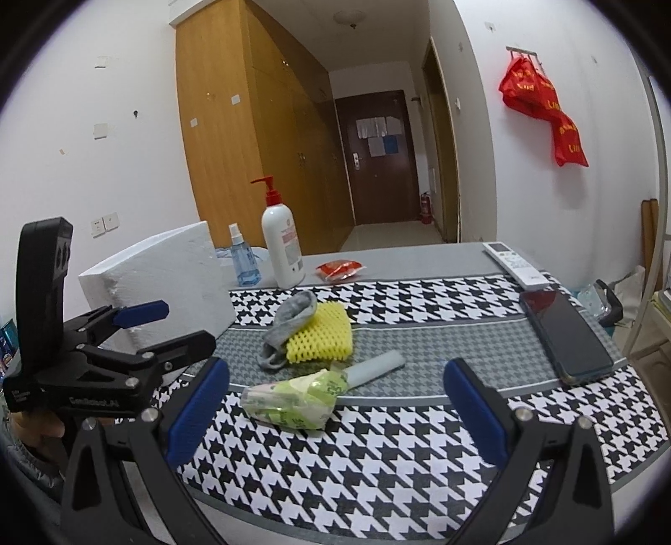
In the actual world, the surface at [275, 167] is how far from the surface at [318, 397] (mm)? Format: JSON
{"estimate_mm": 1633}
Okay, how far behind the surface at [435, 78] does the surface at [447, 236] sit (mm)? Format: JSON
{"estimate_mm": 823}
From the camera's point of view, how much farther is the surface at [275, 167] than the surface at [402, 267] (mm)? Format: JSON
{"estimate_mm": 1065}
